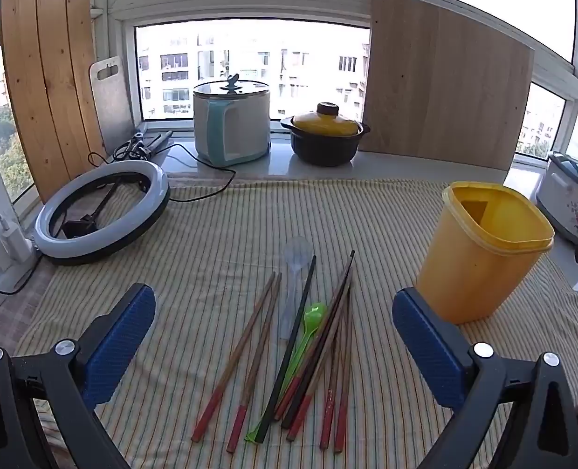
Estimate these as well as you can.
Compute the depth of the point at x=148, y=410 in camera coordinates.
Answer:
206 mm.
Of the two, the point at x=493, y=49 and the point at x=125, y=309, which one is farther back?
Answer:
The point at x=493, y=49.
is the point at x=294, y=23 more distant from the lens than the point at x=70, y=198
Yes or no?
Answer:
Yes.
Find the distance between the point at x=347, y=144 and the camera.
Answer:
567 mm.
